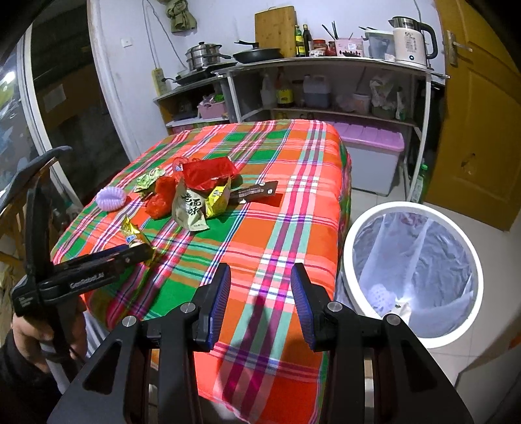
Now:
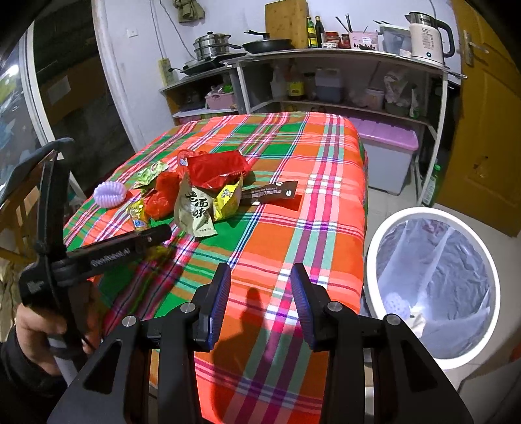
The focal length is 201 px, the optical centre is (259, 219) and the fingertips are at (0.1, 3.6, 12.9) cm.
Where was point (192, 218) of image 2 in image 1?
[187, 216]
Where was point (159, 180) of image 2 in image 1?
[158, 184]
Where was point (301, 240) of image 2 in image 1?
[281, 230]
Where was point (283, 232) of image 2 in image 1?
[265, 224]
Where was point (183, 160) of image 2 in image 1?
[178, 167]
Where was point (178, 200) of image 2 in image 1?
[175, 200]
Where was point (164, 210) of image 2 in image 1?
[162, 210]
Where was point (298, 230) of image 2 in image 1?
[279, 222]
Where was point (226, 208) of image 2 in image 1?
[216, 206]
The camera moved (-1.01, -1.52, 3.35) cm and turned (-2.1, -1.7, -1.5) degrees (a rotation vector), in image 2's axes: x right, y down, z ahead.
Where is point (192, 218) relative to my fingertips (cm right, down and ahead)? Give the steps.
In image 1: (187, 216)
Lens distortion: too large to triangulate
Depth by eye ≈ 21.8 cm
Right of the camera ≈ -7.6 cm
Down from the camera ≈ 0.0 cm
Offset = (right, down, depth) − fingertips = (-7.6, 0.0, 21.8) − (0.1, 3.6, 12.9) = (-7.7, -3.6, 8.9) cm
Is that point where the fingertips would close? no
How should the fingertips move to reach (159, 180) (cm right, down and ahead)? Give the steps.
In image 1: (158, 184)
Lens distortion: too large to triangulate
Depth by eye ≈ 22.1 cm
Right of the camera ≈ -12.2 cm
Down from the camera ≈ -4.7 cm
Offset = (right, down, depth) − fingertips = (-12.2, -4.7, 22.1) − (0.1, 3.6, 12.9) = (-12.3, -8.3, 9.2) cm
Is that point where the fingertips would close? no
